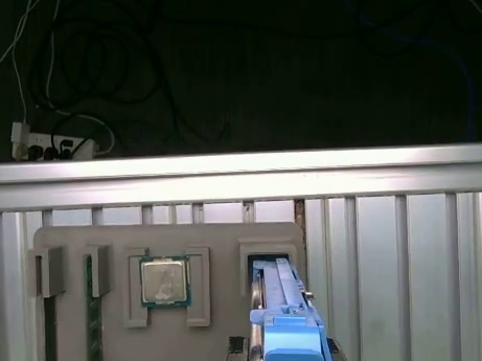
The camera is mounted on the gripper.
In the image, should the grey parts tray at pixel (107, 341) move up or down to reach the square silver processor chip?
up
From this view, does the square silver processor chip appear wider than 2.3 centimetres?
yes
The camera is staying still. Which way should the grey parts tray at pixel (107, 341) move so it's centred from side to side in the photo?
right
